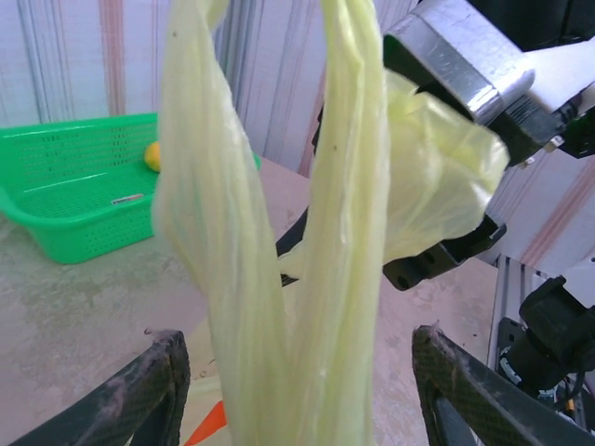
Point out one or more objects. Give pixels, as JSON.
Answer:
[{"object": "upright handles", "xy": [215, 233]}]

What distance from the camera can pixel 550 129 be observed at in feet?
0.361

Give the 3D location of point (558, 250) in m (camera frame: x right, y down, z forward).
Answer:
(0.510, 0.057, 0.691)

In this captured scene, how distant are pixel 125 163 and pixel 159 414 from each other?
2.238 ft

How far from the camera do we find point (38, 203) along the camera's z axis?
0.556m

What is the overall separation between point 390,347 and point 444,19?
44.2 centimetres

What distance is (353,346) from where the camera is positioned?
7.8 centimetres

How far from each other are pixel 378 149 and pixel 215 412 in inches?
13.81

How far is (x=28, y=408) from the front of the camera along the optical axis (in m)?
0.328

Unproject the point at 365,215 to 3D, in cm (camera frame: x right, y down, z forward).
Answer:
(1.5, -0.1, 7.8)

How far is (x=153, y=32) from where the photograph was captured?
2.250 feet

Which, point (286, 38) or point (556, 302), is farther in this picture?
point (286, 38)

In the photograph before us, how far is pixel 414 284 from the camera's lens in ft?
0.632

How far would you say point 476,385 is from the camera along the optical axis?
6.4 cm

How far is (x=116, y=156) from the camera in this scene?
666 millimetres

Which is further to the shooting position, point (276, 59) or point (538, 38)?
point (276, 59)

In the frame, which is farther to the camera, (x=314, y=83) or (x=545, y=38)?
(x=314, y=83)

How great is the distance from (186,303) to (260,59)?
61.5cm
